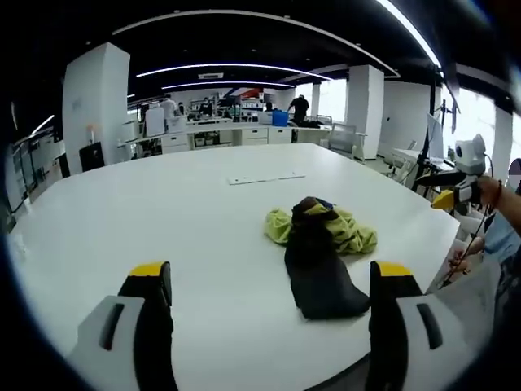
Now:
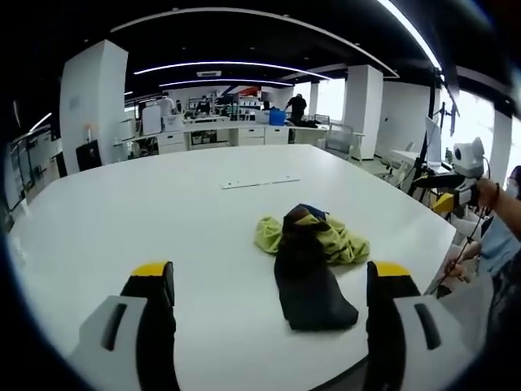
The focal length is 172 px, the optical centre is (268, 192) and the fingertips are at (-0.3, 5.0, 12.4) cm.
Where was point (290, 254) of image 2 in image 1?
[300, 243]
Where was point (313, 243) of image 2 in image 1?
[323, 231]
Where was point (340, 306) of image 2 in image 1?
[352, 294]
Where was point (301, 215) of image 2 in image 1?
[310, 205]
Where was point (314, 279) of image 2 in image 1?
[324, 268]
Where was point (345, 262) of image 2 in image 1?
[354, 251]
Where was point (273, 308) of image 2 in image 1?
[284, 297]
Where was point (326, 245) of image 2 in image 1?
[336, 234]
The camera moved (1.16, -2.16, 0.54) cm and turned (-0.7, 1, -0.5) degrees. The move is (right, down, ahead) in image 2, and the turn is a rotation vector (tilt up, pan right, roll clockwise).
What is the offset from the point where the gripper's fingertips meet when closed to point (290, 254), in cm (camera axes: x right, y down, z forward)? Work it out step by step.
Match in image 1: (300, 243)
Lens distortion: too large to triangulate
Depth by eye ≈ 28.0 cm
Right of the camera ≈ 3.8 cm
Down from the camera ≈ 10.7 cm
From the fingertips = (right, down, depth) - fingertips = (3.8, 10.7, 28.0) - (-0.3, 5.0, 12.4) = (4.1, 5.7, 15.6) cm
Would the fingertips close on that exact spot? no
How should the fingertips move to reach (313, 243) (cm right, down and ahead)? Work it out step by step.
Match in image 1: (323, 231)
Lens distortion: small
Corrected for the turn = (323, 231) rotated by (0.7, -1, 0.5) degrees = (319, 229)
Shift in y = 229 - 243 = -14 px
Pixels from centre = 229 - 192 = 37 px
Depth = (focal length × move down - pixels from centre × move ahead) / shift = (172 × (-2.16) - 37 × 0.54) / (-14) = (-371.52 - 19.98) / (-14) = -391.5 / (-14) = 28.0 cm
Right of the camera ≈ 7.8 cm
Down from the camera ≈ 8.8 cm
From the fingertips = (right, down, depth) - fingertips = (7.8, 8.8, 28.0) - (-0.3, 5.0, 12.4) = (8.1, 3.8, 15.6) cm
Would the fingertips close on that exact spot? no
